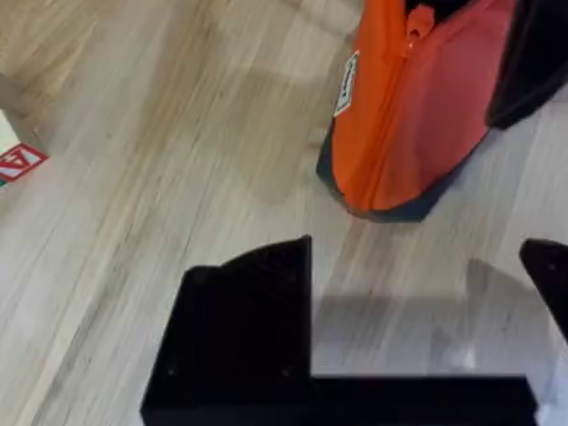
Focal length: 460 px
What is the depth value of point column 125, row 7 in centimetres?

35.4 centimeters

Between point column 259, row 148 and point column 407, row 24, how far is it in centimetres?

13.0 centimeters

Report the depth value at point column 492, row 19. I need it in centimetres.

22.7 centimeters

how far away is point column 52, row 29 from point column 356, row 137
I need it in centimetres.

25.4 centimeters

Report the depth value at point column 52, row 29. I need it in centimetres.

35.6 centimeters

